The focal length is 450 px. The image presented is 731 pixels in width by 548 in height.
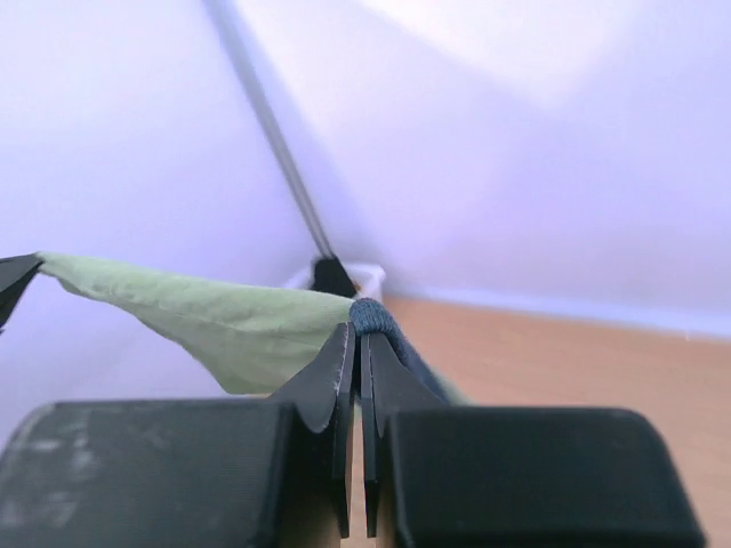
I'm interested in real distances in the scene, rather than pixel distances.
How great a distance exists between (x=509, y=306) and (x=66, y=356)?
82.9 centimetres

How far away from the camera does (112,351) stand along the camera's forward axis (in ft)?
2.762

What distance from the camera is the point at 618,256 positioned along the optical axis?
74.9 cm

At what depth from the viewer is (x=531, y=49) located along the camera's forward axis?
24.91 inches

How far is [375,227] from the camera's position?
105.0cm

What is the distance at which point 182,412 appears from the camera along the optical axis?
0.034 metres

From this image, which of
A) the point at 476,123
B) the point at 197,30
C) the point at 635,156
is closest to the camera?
the point at 635,156

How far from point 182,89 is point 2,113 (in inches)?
12.22

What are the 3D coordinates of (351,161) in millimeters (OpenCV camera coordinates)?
(-35, -241, 966)

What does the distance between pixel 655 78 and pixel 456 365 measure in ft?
1.738

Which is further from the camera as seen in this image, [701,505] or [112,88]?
[112,88]

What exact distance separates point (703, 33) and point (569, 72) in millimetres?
150

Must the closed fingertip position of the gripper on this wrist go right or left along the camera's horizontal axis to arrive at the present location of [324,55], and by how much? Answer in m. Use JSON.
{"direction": "left", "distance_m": 0.077}

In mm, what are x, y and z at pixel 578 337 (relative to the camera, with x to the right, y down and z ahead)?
(363, 110, 765)

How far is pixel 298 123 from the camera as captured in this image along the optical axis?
3.222 feet

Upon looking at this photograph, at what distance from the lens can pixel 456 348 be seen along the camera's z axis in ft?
2.789

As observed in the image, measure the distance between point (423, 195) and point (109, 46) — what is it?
63.7 centimetres

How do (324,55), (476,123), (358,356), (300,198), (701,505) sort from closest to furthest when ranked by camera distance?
(358,356) → (701,505) → (476,123) → (324,55) → (300,198)

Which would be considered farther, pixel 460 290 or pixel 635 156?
pixel 460 290

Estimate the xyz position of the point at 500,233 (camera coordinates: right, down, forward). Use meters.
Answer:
(0.257, -0.077, 0.858)

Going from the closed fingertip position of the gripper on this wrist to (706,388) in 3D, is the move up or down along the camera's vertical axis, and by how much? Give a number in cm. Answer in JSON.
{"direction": "down", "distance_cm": 14.1}

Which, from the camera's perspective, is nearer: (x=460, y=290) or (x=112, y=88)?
(x=112, y=88)

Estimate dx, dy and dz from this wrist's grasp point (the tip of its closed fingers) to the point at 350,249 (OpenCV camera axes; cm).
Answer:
(-4.1, -7.9, 100.1)

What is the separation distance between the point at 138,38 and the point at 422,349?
79.7cm

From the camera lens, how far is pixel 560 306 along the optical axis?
2.847ft

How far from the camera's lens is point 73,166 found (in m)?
0.766

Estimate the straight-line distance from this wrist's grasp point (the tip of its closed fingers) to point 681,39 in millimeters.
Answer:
620
